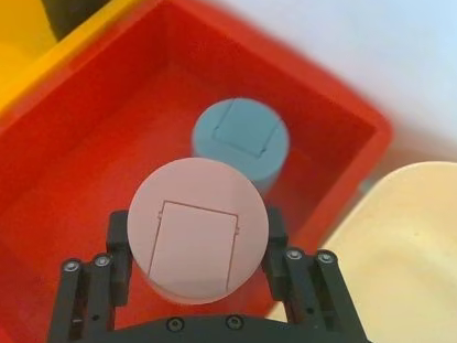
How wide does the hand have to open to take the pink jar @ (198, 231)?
around 0.048 m
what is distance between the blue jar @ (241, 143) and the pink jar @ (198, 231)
around 0.082 m
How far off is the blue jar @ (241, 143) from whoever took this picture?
around 0.221 m
